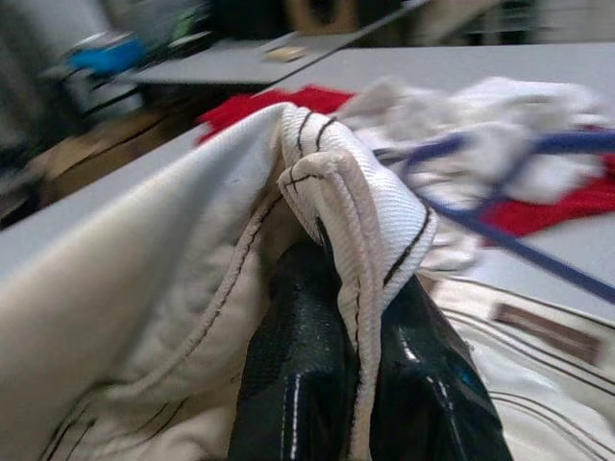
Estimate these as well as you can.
**Question:** Estimate depth: point x=463, y=260. (Unit: m)
**Answer:** 0.297 m

**Question:** Estimate depth: point x=167, y=422. (Unit: m)
**Answer:** 0.104 m

**Question:** Estimate depth: point x=310, y=138. (Unit: m)
**Answer:** 0.076 m

**Question:** Estimate depth: point x=447, y=266. (Unit: m)
**Answer:** 0.296 m

**Question:** Estimate depth: point x=284, y=70. (Unit: m)
**Answer:** 0.855 m

**Question:** Estimate depth: point x=350, y=293. (Unit: m)
**Answer:** 0.060 m

